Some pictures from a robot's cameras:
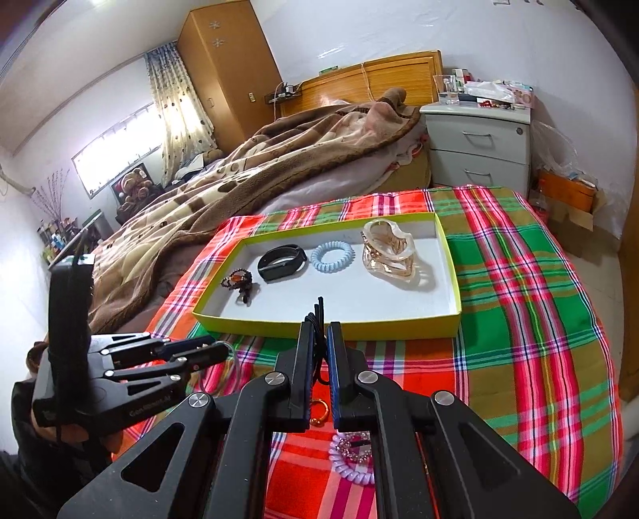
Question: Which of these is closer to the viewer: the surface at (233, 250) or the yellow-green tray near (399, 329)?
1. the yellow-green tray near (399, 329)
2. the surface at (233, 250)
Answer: 1. the yellow-green tray near (399, 329)

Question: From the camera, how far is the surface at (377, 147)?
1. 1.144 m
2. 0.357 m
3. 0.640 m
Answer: 3. 0.640 m

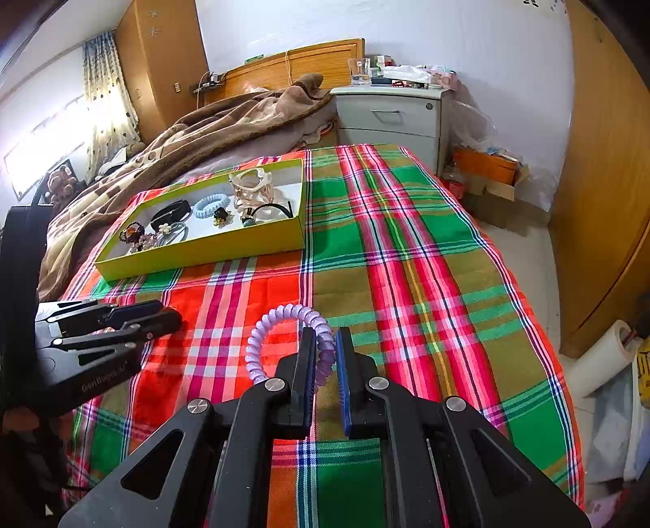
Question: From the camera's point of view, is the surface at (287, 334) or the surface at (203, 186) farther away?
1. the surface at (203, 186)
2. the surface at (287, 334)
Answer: 1. the surface at (203, 186)

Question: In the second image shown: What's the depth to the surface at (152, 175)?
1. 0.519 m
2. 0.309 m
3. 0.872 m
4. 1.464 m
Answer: 1. 0.519 m

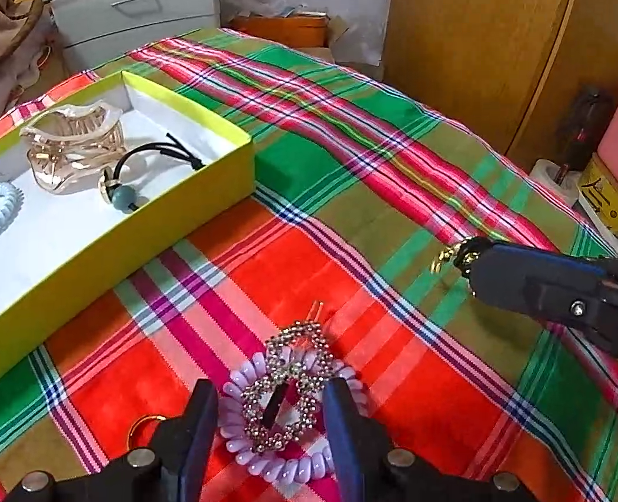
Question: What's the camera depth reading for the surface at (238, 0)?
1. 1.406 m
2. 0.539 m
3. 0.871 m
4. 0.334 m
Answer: 3. 0.871 m

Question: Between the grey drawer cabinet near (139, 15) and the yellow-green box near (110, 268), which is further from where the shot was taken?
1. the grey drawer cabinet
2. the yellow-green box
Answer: 1. the grey drawer cabinet

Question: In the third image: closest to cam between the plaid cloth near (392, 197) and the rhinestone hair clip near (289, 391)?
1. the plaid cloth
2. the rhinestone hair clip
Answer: 2. the rhinestone hair clip

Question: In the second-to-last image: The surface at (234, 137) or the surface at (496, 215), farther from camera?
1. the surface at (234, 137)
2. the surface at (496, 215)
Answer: 2. the surface at (496, 215)

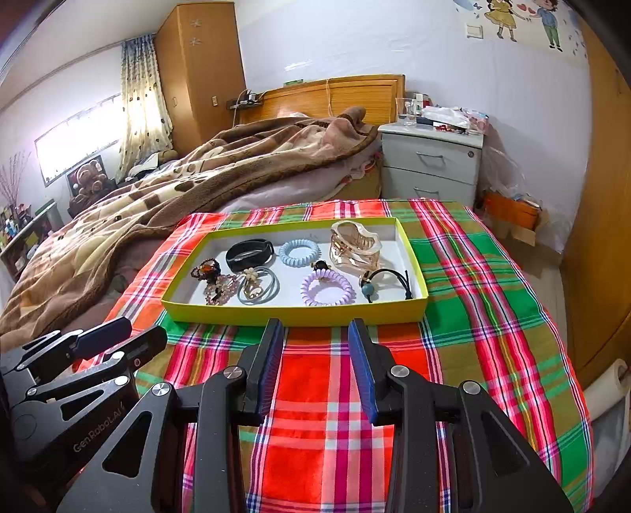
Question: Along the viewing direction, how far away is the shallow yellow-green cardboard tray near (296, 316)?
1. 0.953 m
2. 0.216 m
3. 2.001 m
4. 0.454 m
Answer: 2. 0.216 m

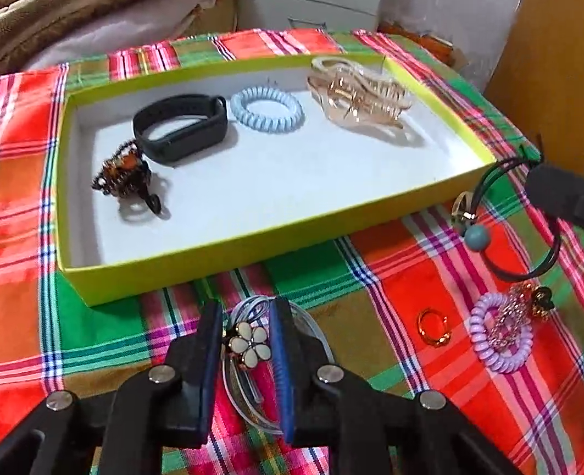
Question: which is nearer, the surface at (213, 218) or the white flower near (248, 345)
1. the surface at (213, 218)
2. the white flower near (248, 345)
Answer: 2. the white flower near (248, 345)

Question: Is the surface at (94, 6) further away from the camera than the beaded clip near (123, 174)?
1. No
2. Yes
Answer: 2. Yes

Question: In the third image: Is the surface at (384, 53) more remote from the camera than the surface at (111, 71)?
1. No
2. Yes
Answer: 2. Yes

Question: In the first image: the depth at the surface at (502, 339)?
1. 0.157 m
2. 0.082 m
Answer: 1. 0.157 m

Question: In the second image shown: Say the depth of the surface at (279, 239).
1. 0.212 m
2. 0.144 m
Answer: 1. 0.212 m

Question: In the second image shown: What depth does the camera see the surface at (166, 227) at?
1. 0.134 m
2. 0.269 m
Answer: 2. 0.269 m

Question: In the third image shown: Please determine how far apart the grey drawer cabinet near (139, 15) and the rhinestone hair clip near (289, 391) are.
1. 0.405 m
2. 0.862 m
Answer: 2. 0.862 m

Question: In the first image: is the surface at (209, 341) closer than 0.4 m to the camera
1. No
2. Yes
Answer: 2. Yes

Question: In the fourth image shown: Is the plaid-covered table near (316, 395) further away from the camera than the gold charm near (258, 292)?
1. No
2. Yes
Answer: 1. No

